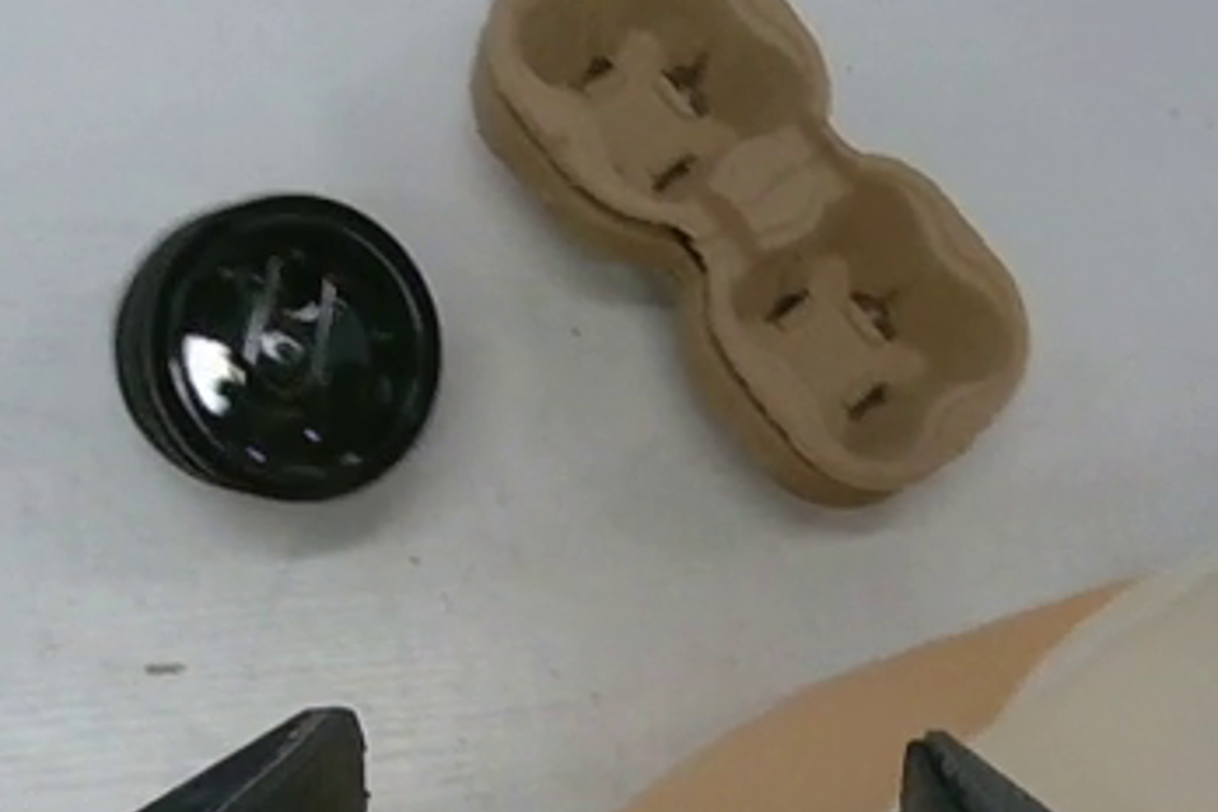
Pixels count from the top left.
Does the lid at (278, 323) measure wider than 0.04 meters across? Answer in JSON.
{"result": true}
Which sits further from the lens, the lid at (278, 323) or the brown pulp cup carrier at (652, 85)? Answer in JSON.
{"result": "brown pulp cup carrier"}
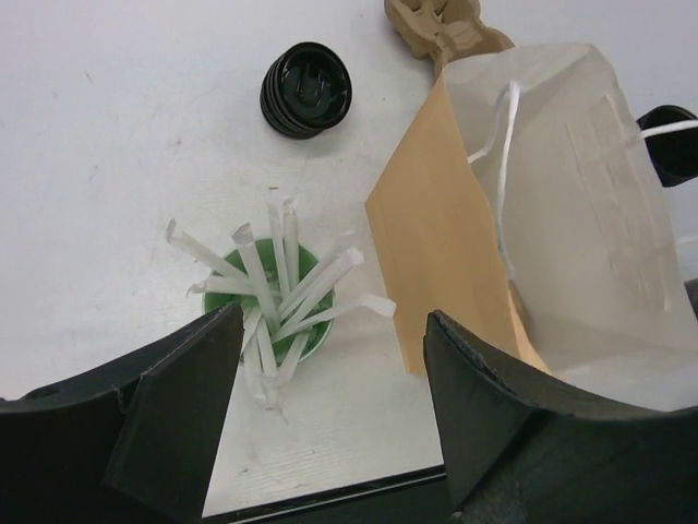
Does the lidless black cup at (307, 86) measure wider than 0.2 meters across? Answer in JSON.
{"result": false}
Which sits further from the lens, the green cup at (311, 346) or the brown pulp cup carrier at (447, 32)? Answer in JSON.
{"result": "brown pulp cup carrier"}
